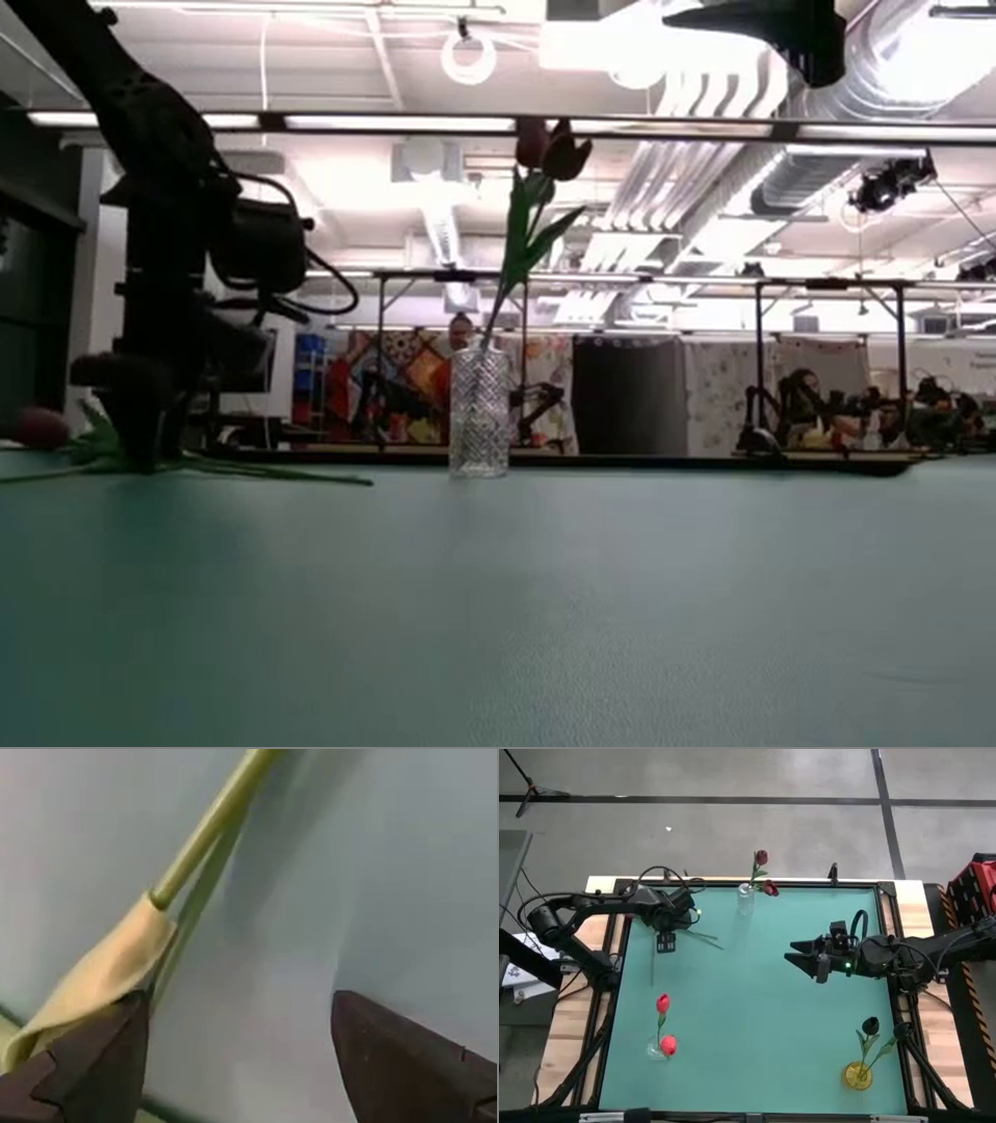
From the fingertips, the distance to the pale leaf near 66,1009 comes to 0.04 meters.
